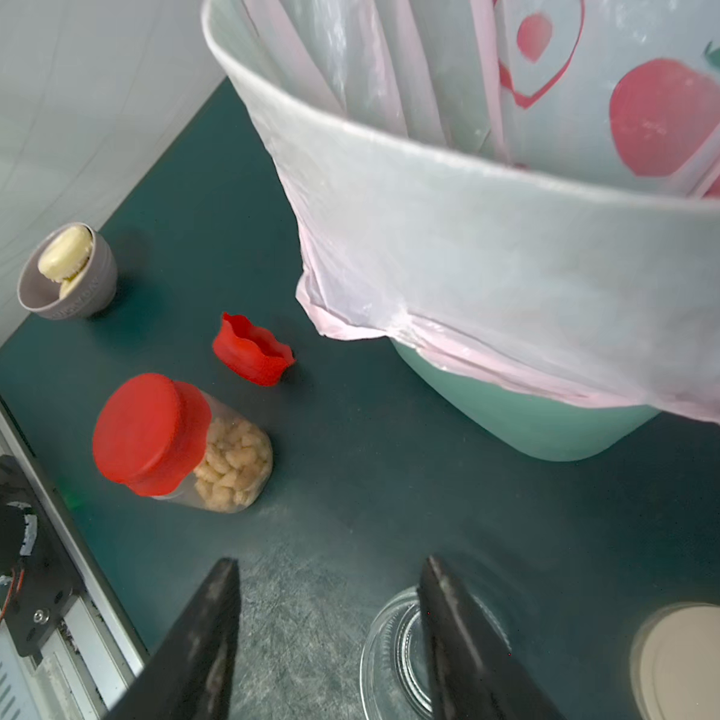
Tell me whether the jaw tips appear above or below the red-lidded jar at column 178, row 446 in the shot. below
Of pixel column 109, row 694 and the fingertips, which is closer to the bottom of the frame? pixel column 109, row 694
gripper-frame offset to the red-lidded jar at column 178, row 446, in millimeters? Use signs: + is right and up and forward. [-90, -72, 134]
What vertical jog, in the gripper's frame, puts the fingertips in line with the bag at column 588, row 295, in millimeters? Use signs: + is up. 58
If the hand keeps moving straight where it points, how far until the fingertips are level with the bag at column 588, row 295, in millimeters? 22
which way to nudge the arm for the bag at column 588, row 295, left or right right
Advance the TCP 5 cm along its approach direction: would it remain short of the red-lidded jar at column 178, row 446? yep
